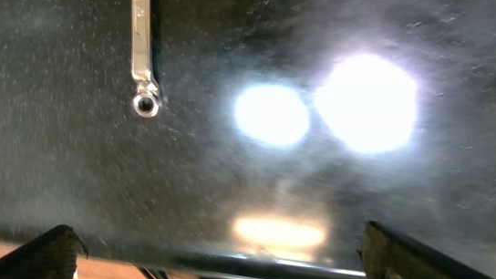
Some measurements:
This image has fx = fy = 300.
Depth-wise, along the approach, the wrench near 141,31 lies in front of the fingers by 144 mm.
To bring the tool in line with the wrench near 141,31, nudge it left.
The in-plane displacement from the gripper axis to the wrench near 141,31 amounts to 58 mm to the left and 46 mm up.
